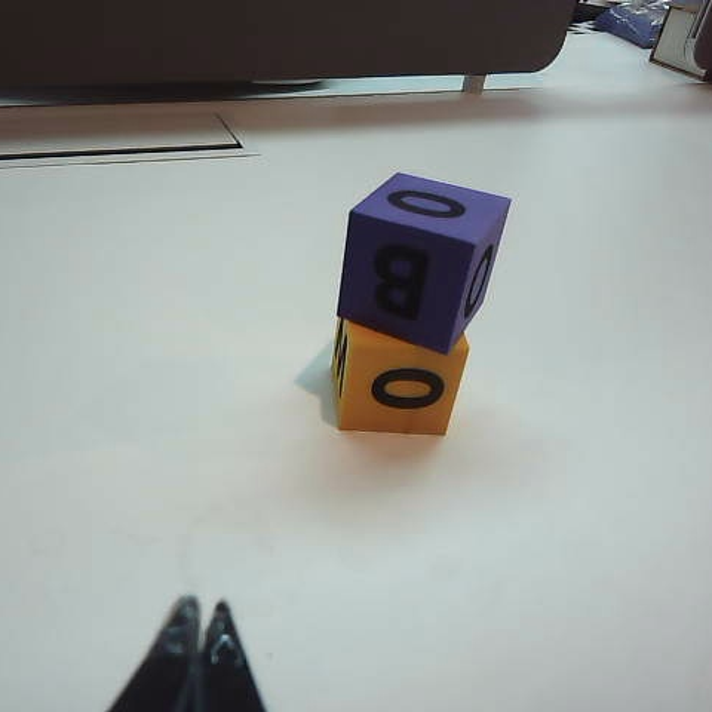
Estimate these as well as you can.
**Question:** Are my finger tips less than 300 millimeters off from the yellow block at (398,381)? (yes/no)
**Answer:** Yes

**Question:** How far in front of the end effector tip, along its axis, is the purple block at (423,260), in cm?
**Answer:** About 18.2 centimeters

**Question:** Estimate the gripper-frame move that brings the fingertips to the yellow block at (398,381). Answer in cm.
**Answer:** 6.3 centimeters right; 7.2 centimeters down; 18.7 centimeters forward

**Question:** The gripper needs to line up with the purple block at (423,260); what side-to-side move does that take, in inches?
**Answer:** 2.6 inches right

